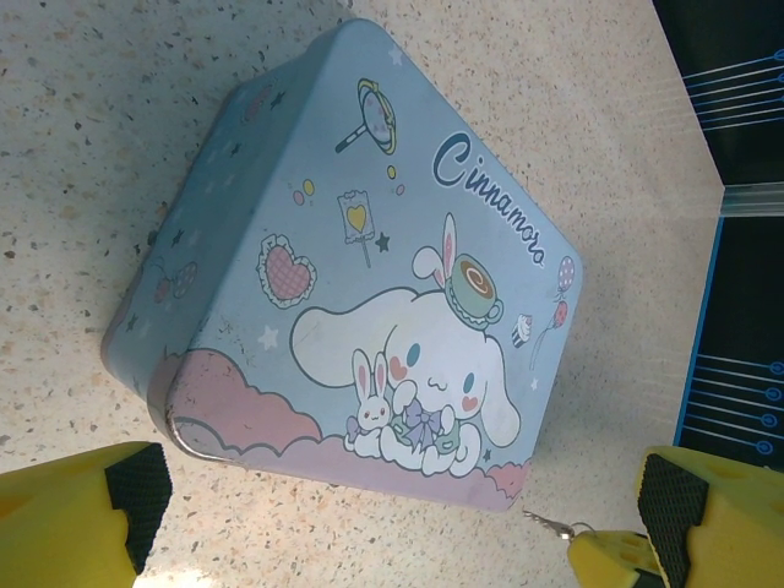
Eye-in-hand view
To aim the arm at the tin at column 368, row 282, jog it 10 millimetres left and 10 millimetres up.
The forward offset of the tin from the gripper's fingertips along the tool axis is 63 millimetres.
